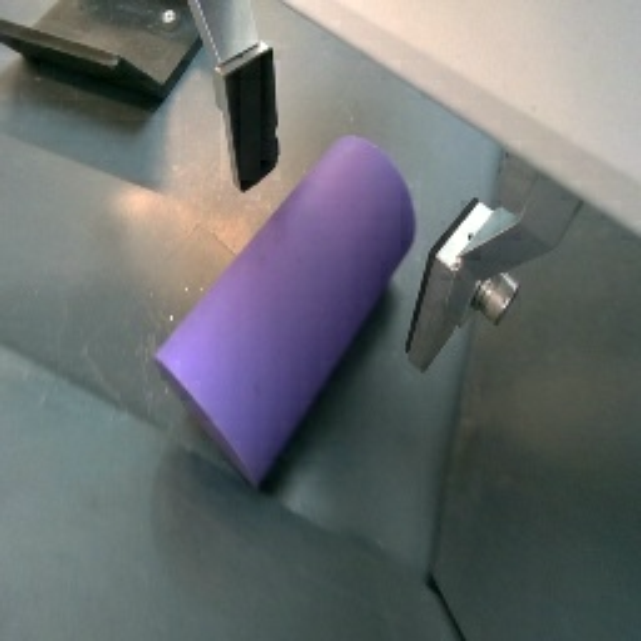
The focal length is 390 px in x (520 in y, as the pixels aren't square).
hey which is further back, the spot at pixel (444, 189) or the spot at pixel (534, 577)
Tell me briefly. Looks like the spot at pixel (444, 189).
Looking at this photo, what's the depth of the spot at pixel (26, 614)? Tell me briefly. Looks like 8.9 cm.
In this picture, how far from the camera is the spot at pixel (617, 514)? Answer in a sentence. It's about 9.8 cm away.
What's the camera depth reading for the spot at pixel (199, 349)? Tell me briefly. Close to 12.2 cm.
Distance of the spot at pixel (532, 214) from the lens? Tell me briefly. Looks like 8.9 cm.
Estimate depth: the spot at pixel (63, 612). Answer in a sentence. I'd estimate 9.2 cm.
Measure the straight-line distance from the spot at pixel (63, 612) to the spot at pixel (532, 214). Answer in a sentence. It comes to 13.0 cm.
